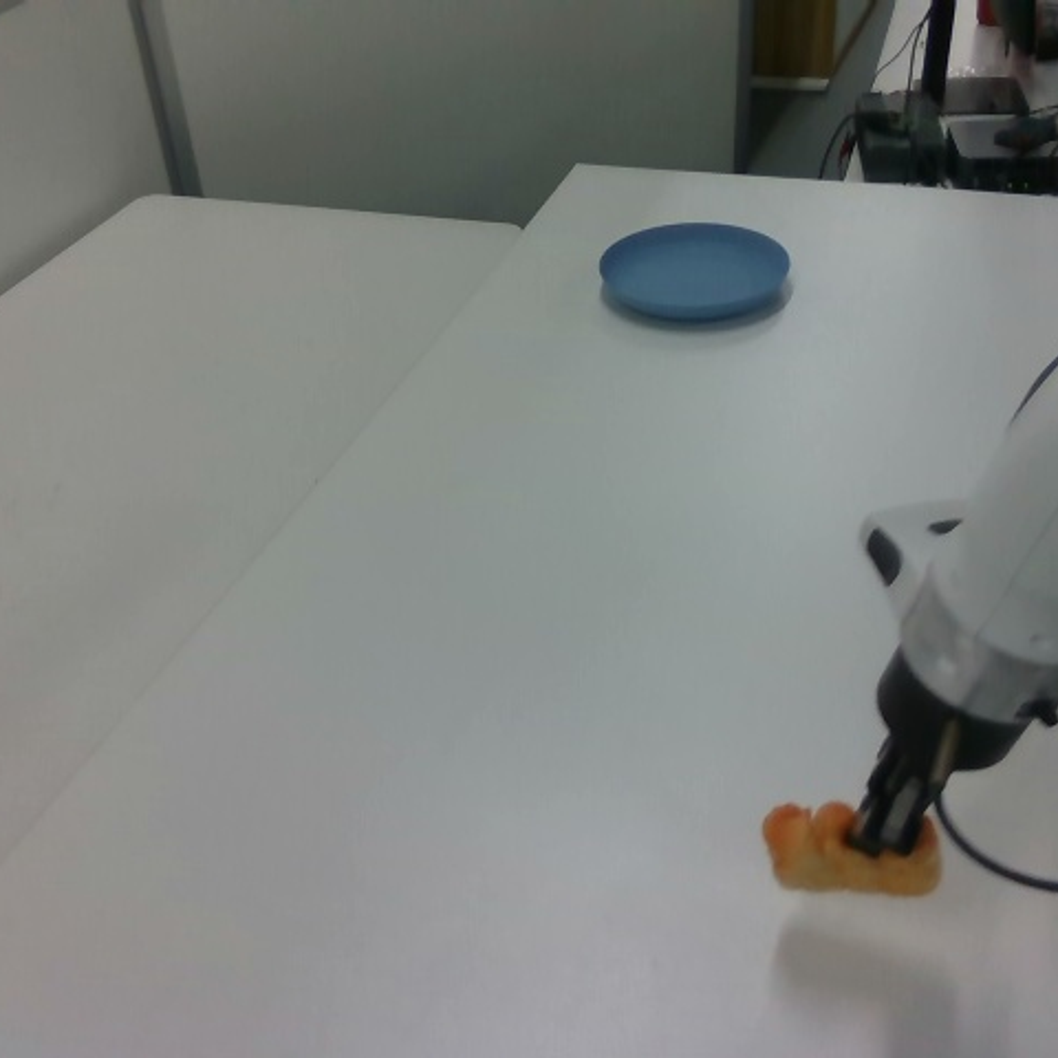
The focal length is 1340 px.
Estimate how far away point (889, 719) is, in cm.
69.9
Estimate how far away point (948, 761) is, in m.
0.686
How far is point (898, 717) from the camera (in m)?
0.692
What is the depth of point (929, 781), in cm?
69.8
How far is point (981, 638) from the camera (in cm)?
61.8
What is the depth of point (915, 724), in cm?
68.3
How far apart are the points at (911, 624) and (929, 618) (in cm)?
1.8
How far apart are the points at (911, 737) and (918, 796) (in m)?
0.041
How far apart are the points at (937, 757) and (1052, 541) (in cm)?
16.3
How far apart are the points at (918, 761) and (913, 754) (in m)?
0.004
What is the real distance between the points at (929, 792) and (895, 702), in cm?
5.3
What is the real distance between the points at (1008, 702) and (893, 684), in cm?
6.8
